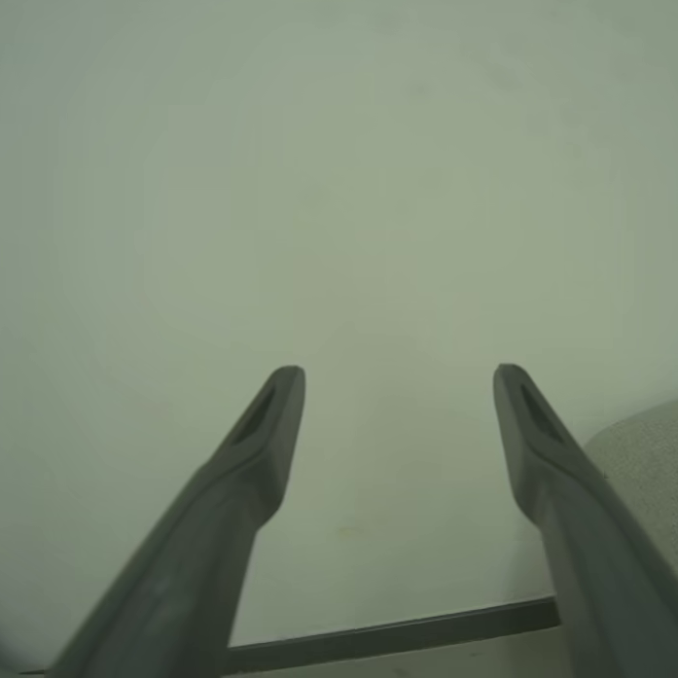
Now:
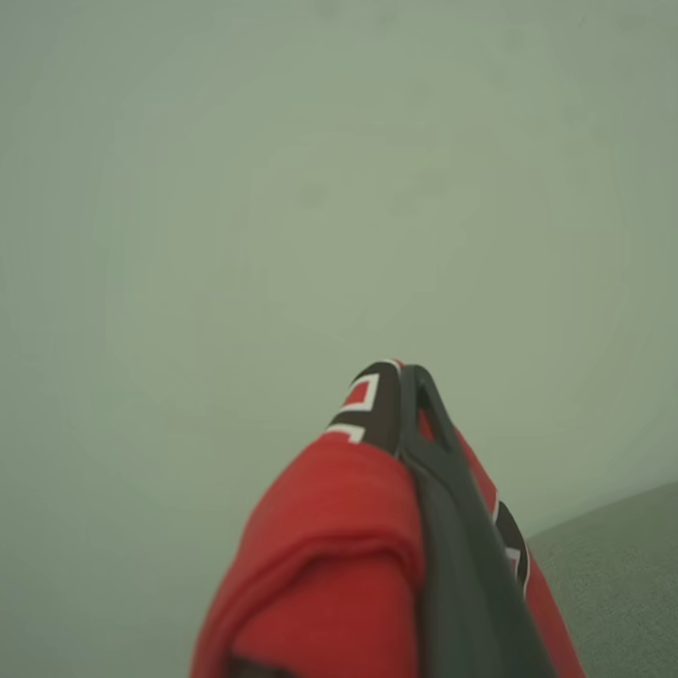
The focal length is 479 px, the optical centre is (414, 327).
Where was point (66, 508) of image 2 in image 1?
[97, 363]
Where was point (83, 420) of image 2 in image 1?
[107, 258]
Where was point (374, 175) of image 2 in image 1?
out of view
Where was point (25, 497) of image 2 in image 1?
[51, 349]
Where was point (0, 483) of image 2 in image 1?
[21, 332]
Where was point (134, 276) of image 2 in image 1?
[156, 60]
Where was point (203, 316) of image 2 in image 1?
[247, 121]
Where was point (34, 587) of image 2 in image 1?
[70, 449]
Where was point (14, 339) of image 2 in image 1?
[16, 151]
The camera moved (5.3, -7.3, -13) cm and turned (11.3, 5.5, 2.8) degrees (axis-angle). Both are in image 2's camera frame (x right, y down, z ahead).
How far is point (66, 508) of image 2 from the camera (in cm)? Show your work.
Match in image 1: (97, 363)
Lens distortion: too large to triangulate
Depth ~ 57.0 cm
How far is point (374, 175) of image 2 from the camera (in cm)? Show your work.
Match in image 1: out of view, so can't triangulate
Depth ~ 51.4 cm
